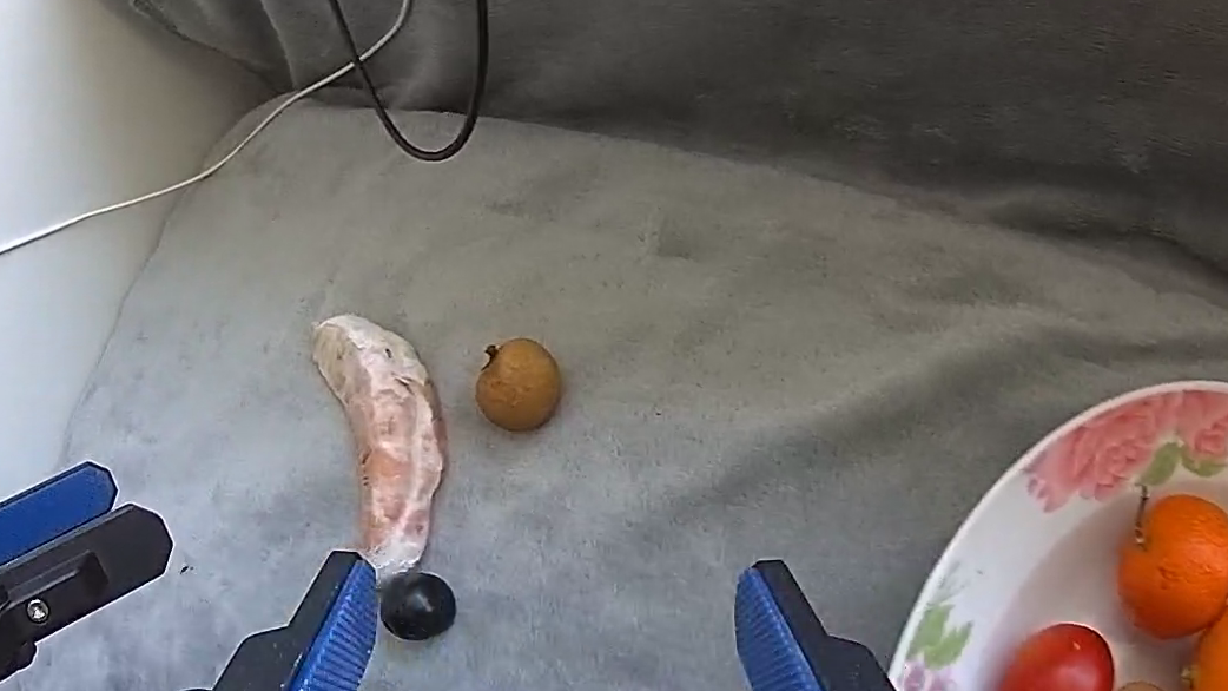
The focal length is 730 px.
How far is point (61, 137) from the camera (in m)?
0.32
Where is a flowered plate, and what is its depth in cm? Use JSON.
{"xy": [1032, 558], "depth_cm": 15.1}
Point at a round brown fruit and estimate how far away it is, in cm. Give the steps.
Position in the image: (516, 393)
Endpoints: (505, 428), (535, 341)
Apparent span = √((535 − 505)² + (428 − 341)²) = 92 px
Real span ≈ 2.9 cm
Depth = focal length × real span / apparent span = 730 × 2.9 / 92 = 23.0 cm
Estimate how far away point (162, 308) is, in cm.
35.7
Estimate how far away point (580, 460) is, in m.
0.23
